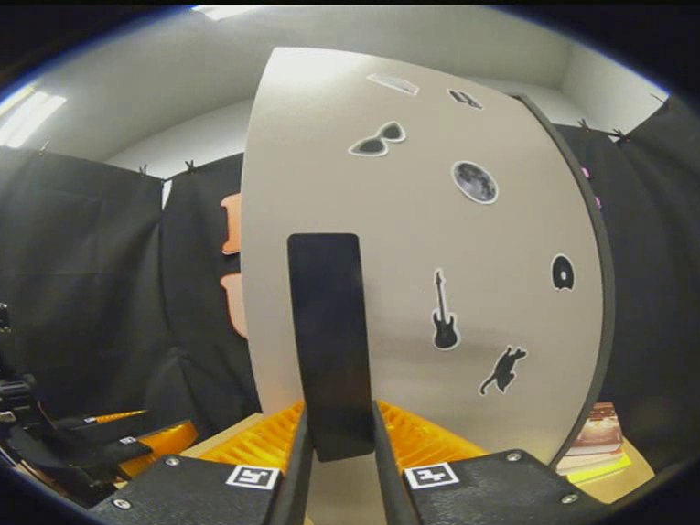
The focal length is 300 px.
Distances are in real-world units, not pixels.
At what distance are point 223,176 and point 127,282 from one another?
0.578 metres

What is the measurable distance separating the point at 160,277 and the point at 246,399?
24.76 inches

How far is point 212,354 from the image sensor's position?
90.9 centimetres

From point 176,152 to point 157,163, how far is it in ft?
0.575

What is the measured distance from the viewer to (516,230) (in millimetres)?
227

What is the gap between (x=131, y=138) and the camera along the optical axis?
165.2 centimetres

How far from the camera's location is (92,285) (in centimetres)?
67.1

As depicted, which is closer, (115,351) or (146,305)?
(115,351)

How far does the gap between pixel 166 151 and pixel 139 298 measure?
140.2 centimetres

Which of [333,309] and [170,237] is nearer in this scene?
[333,309]

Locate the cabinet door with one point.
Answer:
[446,230]

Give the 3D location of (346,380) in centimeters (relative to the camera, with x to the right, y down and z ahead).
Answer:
(-0.1, 6.0, 12.2)

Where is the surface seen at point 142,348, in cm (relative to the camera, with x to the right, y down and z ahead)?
(-72.2, 31.6, 77.7)

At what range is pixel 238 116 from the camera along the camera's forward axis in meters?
1.566

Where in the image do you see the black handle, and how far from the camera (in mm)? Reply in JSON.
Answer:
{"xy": [328, 340], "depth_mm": 122}

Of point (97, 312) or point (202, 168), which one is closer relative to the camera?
point (97, 312)

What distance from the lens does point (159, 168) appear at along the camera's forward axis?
1.585 metres

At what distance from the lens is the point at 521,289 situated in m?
0.216

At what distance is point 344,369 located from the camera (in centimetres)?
12.2
